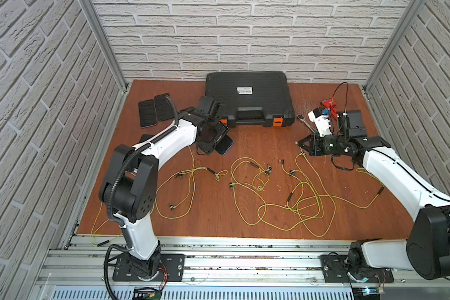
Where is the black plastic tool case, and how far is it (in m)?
(253, 98), 1.107 m
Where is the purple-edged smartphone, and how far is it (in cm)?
(147, 114), 111.2 cm
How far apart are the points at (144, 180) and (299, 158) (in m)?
0.665
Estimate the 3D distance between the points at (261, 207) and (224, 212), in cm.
12.5
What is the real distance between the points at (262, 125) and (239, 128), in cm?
9.7
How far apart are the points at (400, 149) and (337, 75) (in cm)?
41.7
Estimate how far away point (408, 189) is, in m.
0.488
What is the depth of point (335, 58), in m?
1.163
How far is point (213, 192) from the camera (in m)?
0.906
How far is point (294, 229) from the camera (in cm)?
83.4
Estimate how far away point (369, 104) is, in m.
1.214
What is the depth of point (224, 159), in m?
0.991
